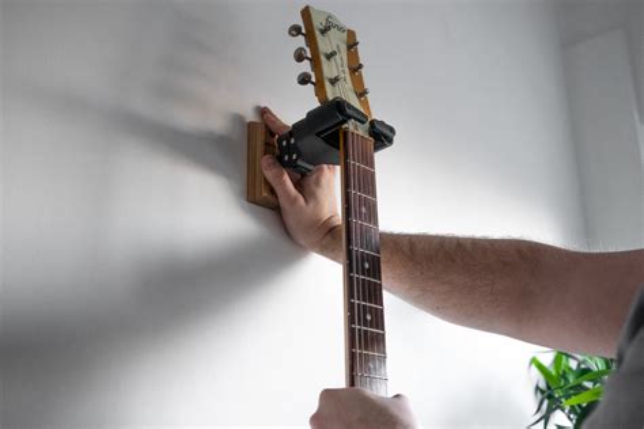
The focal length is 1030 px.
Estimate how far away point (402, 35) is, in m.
1.537
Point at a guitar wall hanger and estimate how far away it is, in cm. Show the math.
Pixel: (307, 144)
Opposite edges: (247, 171), (383, 121)
Span in the image = √((383 − 247)² + (171 − 121)²) = 145 px
True span ≈ 16.4 cm
Distance = focal length × true span ÷ span in the image = 1030 × 16.4 ÷ 145 = 116.5 cm
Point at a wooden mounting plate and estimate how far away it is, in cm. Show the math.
Pixel: (256, 169)
Opposite edges: (257, 122), (261, 205)
Span in the image = √((261 − 257)² + (205 − 122)²) = 83 px
True span ≈ 9.6 cm
Distance = focal length × true span ÷ span in the image = 1030 × 9.6 ÷ 83 = 119.1 cm
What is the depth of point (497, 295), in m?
1.202
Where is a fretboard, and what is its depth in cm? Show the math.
Pixel: (363, 266)
Opposite edges: (352, 131), (368, 388)
Span in the image = √((368 − 352)² + (388 − 131)²) = 257 px
True span ≈ 26.8 cm
Distance = focal length × true span ÷ span in the image = 1030 × 26.8 ÷ 257 = 107.4 cm
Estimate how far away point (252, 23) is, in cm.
126.7
